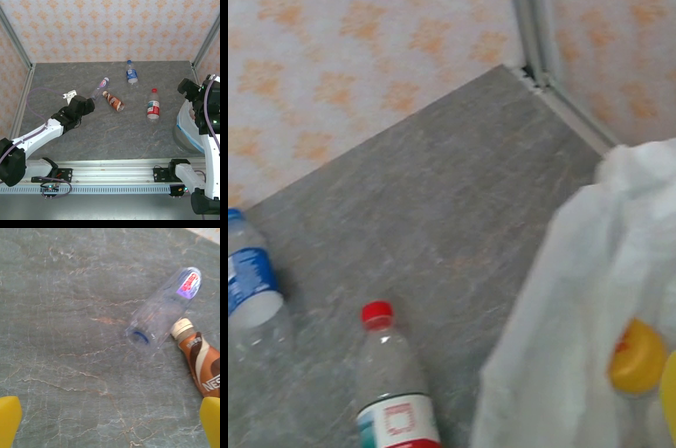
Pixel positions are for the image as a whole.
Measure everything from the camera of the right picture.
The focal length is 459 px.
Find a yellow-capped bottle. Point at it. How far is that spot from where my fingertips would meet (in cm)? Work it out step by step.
Where the fingertips would meet: at (434, 370), depth ≈ 9.3 cm
Yellow-capped bottle: at (635, 358), depth ≈ 17.8 cm
Forward = object depth − fingertip depth = 17.8 − 9.3 = 8.5 cm
Right of the fingertips ≈ 7.9 cm
Down from the fingertips ≈ 2.8 cm
Total distance = √(forward² + right² + down²) = √(8.5² + 7.9² + 2.8²) = 11.9 cm
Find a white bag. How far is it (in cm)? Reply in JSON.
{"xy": [662, 261], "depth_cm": 15.5}
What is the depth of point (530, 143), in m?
0.570
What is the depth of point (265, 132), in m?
0.604
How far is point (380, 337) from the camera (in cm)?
43.5
